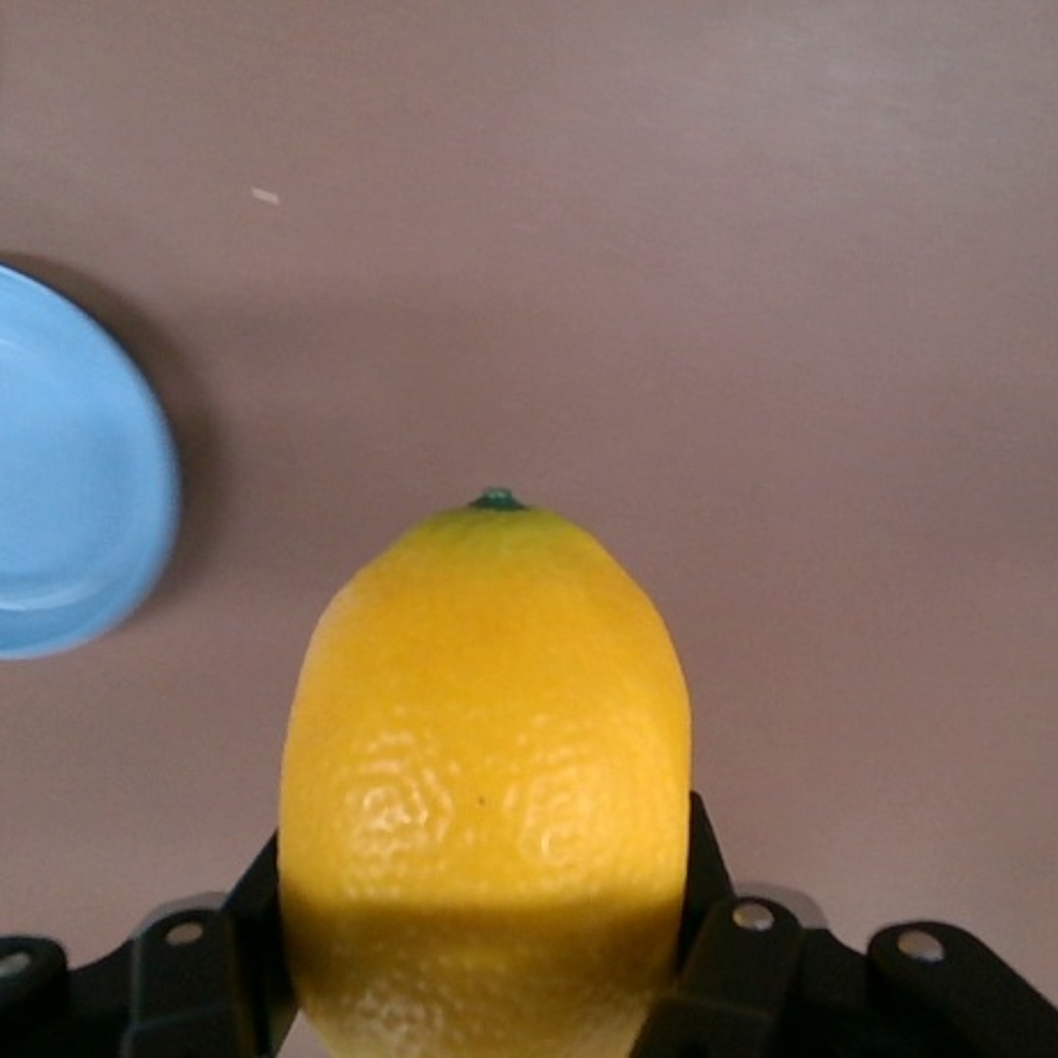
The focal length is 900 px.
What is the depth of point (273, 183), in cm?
39.4
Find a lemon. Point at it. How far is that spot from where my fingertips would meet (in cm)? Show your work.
Where the fingertips would meet: pixel (495, 833), depth: about 16.4 cm
Lemon: pixel (489, 747), depth: about 10.8 cm
Ahead = object depth - fingertip depth = 10.8 - 16.4 = -5.6 cm
Right of the fingertips: about 0.3 cm
Down from the fingertips: about -3.1 cm
Straight-line distance = sqrt(ahead^2 + right^2 + down^2) = sqrt((-5.6)^2 + 0.3^2 + (-3.1)^2) = 6.4 cm
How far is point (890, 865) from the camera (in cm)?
53.2
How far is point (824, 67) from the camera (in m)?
0.383
